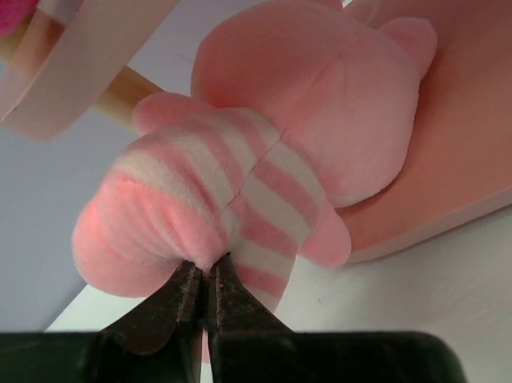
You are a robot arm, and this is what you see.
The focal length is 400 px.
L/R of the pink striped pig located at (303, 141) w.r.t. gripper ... Right
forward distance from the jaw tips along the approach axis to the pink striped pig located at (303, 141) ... 0.043 metres
